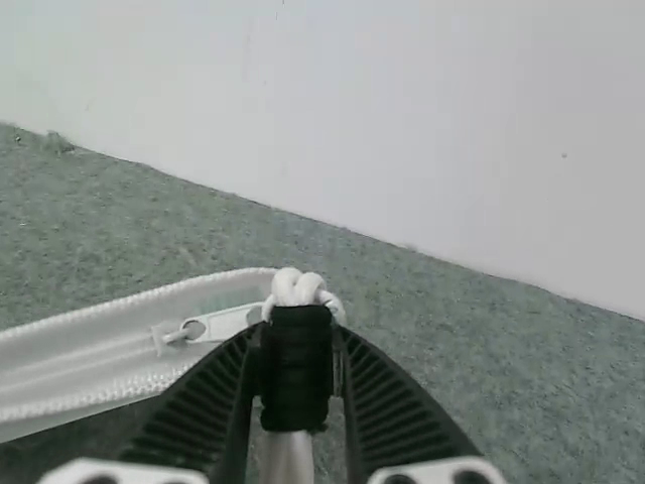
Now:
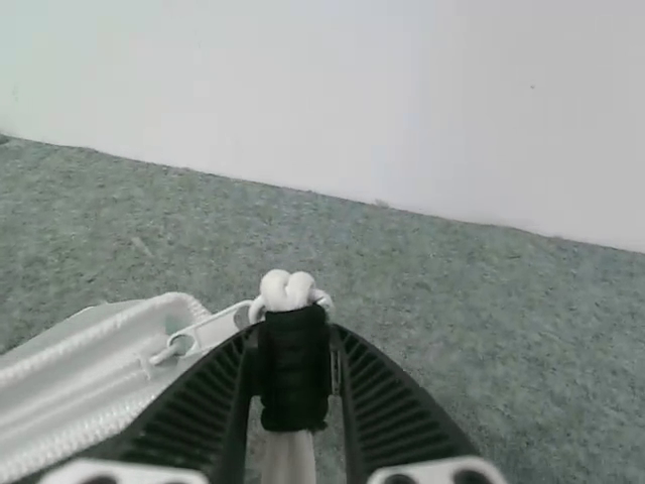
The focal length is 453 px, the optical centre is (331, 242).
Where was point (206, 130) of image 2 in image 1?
[257, 161]
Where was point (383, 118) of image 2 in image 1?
[422, 169]
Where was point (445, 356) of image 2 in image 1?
[465, 395]
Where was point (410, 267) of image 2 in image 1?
[435, 309]
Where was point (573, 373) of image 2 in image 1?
[587, 428]
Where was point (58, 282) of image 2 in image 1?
[110, 279]
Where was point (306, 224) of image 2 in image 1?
[340, 257]
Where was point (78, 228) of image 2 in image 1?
[130, 233]
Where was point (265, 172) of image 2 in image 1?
[305, 206]
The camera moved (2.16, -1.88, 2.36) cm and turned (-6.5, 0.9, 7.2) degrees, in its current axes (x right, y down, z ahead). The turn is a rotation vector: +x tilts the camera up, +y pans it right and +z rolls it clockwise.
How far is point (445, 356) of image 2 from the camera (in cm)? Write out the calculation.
In image 1: (465, 395)
Lens distortion: small
Without the rotation = (465, 395) rotated by (6.5, -0.9, -7.2) degrees = (468, 322)
Shift in y = 322 − 356 = -34 px
Pixels from centre = 322 − 242 = 80 px
Depth = (focal length × move down − pixels from centre × move ahead) ÷ shift = (453 × (-1.88) − 80 × 2.36) ÷ (-34) = (-851.64 − 188.8) ÷ (-34) = -1040.44 ÷ (-34) = 30.6 cm
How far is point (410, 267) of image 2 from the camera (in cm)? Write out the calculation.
In image 1: (435, 309)
Lens distortion: small
Without the rotation = (435, 309) rotated by (6.5, -0.9, -7.2) degrees = (431, 244)
Shift in y = 244 − 267 = -23 px
Pixels from centre = 244 − 242 = 2 px
Depth = (focal length × move down − pixels from centre × move ahead) ÷ shift = (453 × (-1.88) − 2 × 2.36) ÷ (-23) = (-851.64 − 4.72) ÷ (-23) = -856.36 ÷ (-23) = 37.2 cm
